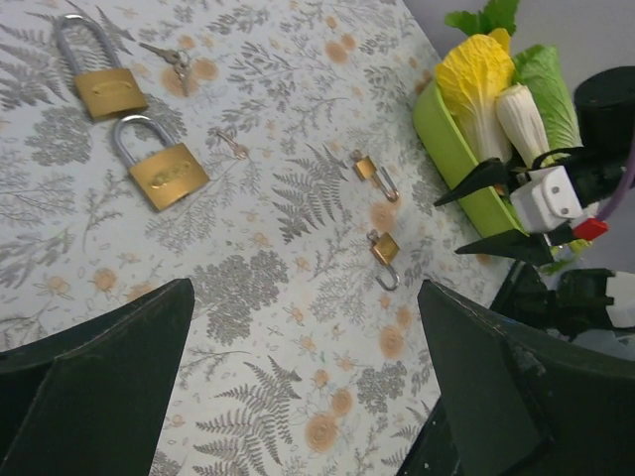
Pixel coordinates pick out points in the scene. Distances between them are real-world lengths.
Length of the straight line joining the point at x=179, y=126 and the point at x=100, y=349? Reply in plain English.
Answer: Straight-line distance, the point at x=179, y=126 to the point at x=100, y=349: 39.0 cm.
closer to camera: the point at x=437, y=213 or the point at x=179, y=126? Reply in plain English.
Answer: Comparing how far the point at x=437, y=213 and the point at x=179, y=126 are from the camera, the nearer is the point at x=179, y=126.
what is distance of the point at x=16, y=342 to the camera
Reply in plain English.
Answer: Along the camera's viewing axis, the point at x=16, y=342 is 31.2 cm out.
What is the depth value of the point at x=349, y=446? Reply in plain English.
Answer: The scene depth at the point at x=349, y=446 is 44.1 cm.
